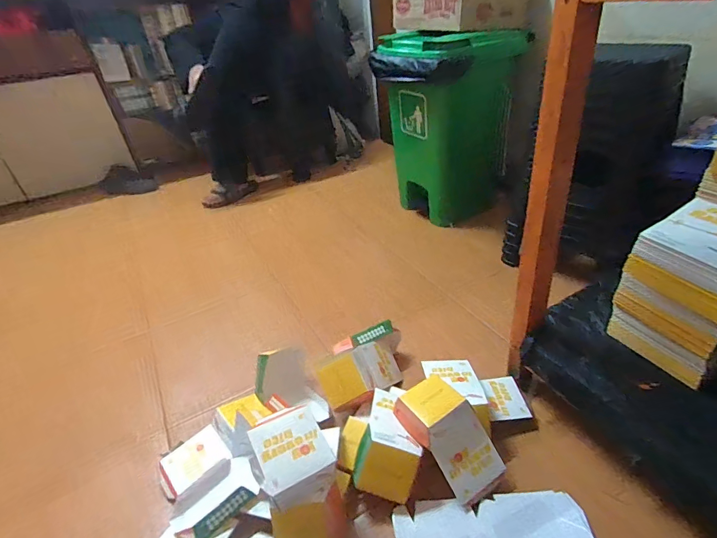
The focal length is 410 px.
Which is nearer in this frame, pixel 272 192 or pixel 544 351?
pixel 544 351

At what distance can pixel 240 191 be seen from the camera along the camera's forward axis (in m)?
1.93

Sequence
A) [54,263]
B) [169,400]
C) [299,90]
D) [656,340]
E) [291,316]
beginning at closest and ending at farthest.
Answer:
[656,340], [169,400], [291,316], [54,263], [299,90]

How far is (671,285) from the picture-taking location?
0.64 meters

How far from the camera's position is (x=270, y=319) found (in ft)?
3.98

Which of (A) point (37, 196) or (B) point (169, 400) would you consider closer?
(B) point (169, 400)

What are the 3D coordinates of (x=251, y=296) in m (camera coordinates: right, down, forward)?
(-0.329, 0.087, 1.305)

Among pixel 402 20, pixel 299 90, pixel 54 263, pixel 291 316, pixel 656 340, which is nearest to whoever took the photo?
pixel 656 340

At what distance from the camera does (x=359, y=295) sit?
1.26 metres

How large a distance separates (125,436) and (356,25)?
226.8 cm

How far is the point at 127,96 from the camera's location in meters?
2.20

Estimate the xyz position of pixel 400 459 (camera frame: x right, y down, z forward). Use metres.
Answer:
(0.076, 0.335, 0.711)

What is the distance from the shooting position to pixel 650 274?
2.185ft

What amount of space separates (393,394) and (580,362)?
0.38 m

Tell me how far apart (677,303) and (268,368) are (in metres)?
0.79

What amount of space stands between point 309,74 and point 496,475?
6.366 feet

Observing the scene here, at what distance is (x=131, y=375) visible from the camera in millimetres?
1091

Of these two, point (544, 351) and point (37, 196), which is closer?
point (544, 351)

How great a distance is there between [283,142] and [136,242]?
0.82m

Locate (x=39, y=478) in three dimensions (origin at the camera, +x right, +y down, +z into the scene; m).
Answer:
(-0.654, 0.434, 0.896)

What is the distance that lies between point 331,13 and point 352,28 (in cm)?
20.3

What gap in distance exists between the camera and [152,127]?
7.644 ft

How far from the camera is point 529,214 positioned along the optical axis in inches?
26.91
